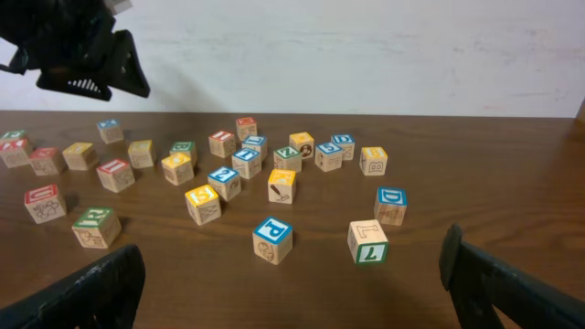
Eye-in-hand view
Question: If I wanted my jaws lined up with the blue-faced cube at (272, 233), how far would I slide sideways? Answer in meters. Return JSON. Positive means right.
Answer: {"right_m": -0.02}

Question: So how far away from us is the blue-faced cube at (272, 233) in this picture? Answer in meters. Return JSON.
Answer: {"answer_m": 0.29}

